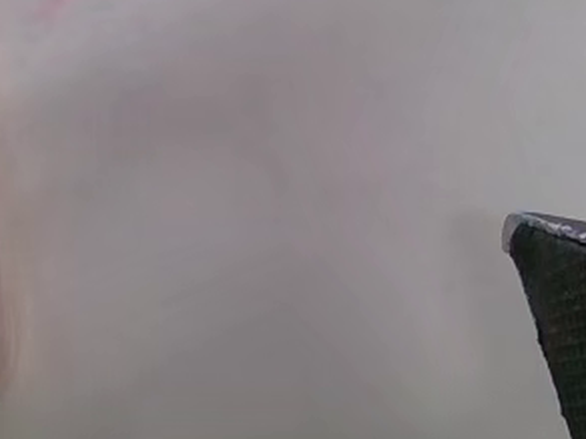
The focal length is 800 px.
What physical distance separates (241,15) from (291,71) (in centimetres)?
1.4

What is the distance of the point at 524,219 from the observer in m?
0.10

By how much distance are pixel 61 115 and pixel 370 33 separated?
0.06 metres

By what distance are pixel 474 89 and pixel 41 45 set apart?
73 millimetres

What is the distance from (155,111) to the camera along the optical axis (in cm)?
12.6

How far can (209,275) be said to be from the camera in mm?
116

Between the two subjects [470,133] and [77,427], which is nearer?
[77,427]

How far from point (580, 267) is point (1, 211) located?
7.7 centimetres

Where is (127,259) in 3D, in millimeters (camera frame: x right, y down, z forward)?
(-24, 6, 114)

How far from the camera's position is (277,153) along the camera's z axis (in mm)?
127

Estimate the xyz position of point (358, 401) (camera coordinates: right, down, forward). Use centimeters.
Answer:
(0.8, 2.5, 11.1)

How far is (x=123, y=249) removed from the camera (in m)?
0.11

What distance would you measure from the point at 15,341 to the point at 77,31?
0.06 metres

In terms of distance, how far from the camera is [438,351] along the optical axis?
4.53 inches

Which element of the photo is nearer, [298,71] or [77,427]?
[77,427]

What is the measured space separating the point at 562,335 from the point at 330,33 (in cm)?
6.8

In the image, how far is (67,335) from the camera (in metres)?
0.11

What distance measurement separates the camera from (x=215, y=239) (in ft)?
0.39

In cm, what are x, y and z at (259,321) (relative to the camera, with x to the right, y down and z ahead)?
(-0.5, 1.5, 11.4)

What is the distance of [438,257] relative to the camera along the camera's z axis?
0.403ft
